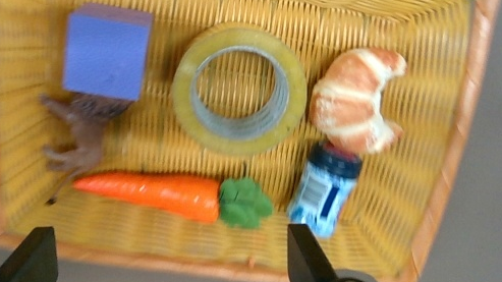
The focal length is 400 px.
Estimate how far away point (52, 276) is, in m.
0.15
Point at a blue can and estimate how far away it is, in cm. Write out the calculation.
Pixel: (326, 188)
Opposite edges: (301, 180), (345, 200)
Span in pixels = √((345 - 301)² + (200 - 180)²) = 48 px
Physical span ≈ 4.2 cm
Depth = focal length × physical span / span in pixels = 400 × 4.2 / 48 = 35.0 cm
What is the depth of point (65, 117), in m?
0.35
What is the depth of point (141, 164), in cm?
39.4
